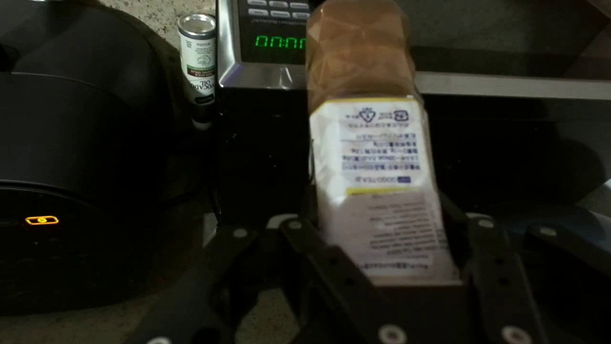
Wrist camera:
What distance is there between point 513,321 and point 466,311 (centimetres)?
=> 1.5 cm
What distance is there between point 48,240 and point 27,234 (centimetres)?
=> 1.7 cm
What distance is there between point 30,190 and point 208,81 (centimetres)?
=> 28.5 cm
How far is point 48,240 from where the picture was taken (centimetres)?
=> 33.5 cm
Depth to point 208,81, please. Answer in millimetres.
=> 514 mm
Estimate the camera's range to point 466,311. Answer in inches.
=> 3.4 in
